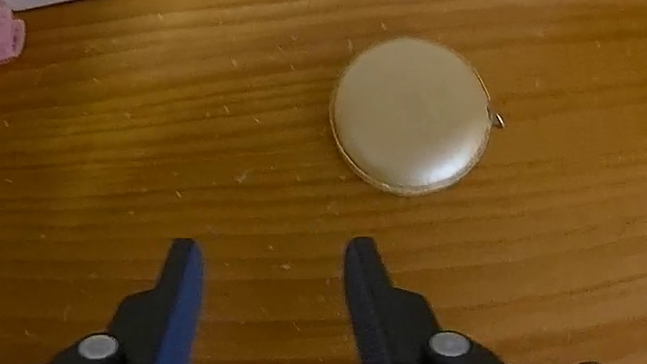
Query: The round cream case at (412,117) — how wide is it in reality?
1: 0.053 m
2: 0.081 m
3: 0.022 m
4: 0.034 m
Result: 1: 0.053 m
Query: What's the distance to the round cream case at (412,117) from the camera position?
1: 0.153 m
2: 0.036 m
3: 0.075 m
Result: 1: 0.153 m
